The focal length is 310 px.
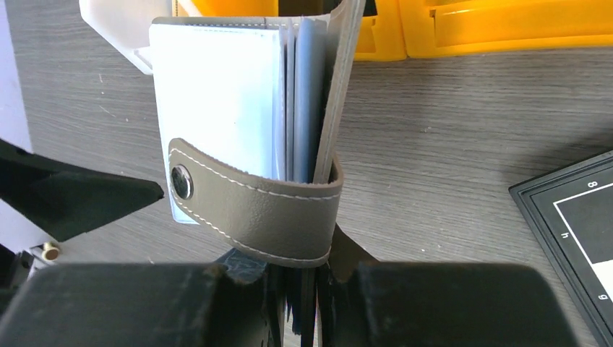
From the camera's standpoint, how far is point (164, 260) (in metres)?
0.394

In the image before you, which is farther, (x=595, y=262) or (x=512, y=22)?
(x=595, y=262)

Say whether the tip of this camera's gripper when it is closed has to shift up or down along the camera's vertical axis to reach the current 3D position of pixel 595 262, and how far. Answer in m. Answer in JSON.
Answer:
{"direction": "down", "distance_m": 0.028}

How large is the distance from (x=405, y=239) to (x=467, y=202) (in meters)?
0.051

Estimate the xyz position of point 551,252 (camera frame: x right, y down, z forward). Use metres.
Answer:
(0.131, 0.042, 0.166)

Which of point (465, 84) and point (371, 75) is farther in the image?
point (371, 75)

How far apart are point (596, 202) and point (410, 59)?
126 mm

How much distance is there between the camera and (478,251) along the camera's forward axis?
0.204 metres

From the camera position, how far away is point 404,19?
0.496ft

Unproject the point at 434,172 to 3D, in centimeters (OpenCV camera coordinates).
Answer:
(8.4, -0.1, 20.8)

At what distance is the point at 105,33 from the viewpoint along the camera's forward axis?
251 mm

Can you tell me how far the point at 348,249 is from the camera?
0.088 meters

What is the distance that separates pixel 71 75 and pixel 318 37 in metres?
0.484

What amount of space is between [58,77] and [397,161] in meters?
0.488

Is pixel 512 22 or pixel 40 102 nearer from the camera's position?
pixel 512 22

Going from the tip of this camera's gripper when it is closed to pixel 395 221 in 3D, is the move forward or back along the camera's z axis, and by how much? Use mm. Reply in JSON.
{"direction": "forward", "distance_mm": 80}

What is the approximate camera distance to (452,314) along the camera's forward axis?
0.102 feet

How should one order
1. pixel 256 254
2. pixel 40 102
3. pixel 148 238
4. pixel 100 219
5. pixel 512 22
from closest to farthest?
pixel 256 254, pixel 512 22, pixel 100 219, pixel 148 238, pixel 40 102

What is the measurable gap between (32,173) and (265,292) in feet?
0.657

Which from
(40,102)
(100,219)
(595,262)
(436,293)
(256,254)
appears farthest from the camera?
(40,102)

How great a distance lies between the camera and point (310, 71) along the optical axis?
0.075m

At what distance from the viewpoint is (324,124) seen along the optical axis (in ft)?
0.243

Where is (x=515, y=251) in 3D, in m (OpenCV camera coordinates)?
(0.130, 0.048, 0.193)

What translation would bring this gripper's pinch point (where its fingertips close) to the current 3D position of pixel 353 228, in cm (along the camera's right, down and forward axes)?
(3.9, 2.6, 9.9)

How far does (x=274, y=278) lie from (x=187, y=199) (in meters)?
0.032

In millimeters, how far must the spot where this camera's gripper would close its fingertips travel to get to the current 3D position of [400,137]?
102

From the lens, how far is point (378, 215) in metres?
0.235
